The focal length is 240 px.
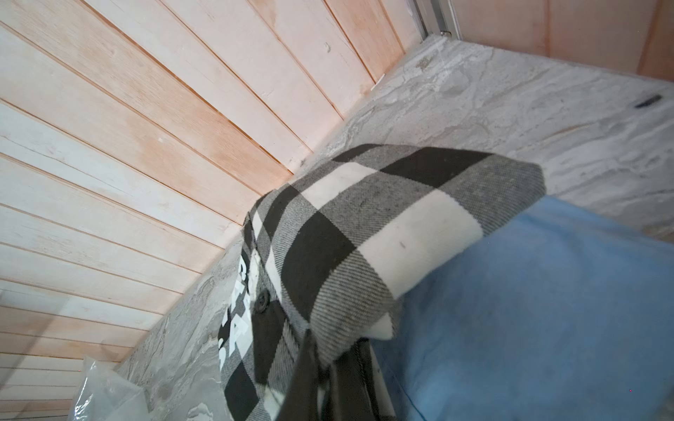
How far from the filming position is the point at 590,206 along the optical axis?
14.2 centimetres

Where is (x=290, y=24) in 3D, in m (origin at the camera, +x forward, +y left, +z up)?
(0.285, 0.040, 0.207)

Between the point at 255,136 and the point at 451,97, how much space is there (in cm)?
26.1

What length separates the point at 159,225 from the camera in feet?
1.326

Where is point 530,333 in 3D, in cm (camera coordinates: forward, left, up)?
(13.1, -11.6, -6.6)

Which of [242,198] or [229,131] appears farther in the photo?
[242,198]

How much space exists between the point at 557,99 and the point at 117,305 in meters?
0.719

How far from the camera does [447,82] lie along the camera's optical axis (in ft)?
0.872

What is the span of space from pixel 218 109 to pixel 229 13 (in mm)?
104

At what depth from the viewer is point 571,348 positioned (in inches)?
4.72

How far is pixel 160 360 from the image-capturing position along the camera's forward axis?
1.446 feet

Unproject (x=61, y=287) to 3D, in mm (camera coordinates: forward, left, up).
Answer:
(417, 464, -132)

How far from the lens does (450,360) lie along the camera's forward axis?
0.150 m

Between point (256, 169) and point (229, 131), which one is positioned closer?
point (229, 131)

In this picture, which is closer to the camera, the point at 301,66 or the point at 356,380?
the point at 356,380

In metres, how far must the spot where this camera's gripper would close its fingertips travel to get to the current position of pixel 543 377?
0.120

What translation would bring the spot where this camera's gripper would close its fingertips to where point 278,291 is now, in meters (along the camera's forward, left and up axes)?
(0.014, 0.022, 0.015)

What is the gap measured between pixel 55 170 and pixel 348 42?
41.8 cm

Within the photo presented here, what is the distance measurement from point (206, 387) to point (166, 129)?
1.077 feet

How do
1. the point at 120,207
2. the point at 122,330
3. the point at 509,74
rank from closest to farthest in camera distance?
1. the point at 509,74
2. the point at 120,207
3. the point at 122,330

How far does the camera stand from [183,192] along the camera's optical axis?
379 mm

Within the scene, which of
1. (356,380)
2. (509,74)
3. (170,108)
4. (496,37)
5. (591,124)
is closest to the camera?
(356,380)

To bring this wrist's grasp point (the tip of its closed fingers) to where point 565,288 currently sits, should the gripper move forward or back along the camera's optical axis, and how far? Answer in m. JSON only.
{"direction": "forward", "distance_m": 0.034}

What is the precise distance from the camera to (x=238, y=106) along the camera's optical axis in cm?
32.5

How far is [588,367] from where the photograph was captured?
11.4cm

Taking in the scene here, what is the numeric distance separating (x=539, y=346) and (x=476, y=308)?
3.2cm

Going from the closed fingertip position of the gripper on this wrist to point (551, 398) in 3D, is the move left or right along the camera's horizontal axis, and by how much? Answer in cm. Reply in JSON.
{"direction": "right", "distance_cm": 11.3}
